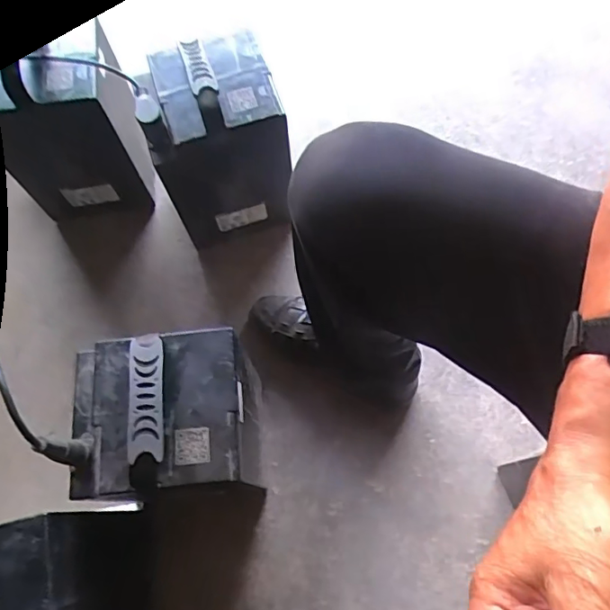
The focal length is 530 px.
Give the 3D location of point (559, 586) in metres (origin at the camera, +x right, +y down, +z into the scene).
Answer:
(0.110, 0.122, 0.230)

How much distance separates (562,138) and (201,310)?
68.4 cm

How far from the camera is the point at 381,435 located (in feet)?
2.462

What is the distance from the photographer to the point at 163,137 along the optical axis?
2.091ft

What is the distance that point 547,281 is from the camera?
0.398 meters

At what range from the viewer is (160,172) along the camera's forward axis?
2.195 feet

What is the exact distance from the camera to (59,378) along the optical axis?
787 mm

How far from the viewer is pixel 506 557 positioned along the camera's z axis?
25.1 cm

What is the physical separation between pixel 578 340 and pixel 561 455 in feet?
0.206

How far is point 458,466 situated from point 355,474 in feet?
0.470

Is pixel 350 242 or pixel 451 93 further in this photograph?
pixel 451 93

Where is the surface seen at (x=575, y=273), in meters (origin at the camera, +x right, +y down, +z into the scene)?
(0.199, -0.023, 0.389)

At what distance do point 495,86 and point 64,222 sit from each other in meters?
0.799

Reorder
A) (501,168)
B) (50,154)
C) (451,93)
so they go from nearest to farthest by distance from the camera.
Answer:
1. (501,168)
2. (50,154)
3. (451,93)

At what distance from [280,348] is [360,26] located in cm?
44.6

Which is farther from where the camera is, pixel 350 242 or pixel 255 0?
pixel 255 0

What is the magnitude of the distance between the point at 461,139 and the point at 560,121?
0.605 ft

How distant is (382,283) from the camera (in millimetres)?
423

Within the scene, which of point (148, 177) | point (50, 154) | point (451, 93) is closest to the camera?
point (50, 154)

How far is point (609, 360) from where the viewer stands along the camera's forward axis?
0.894 feet

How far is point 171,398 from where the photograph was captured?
0.528m

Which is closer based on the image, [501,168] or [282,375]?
[501,168]

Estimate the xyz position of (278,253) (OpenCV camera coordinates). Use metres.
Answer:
(-0.043, -0.083, 0.848)
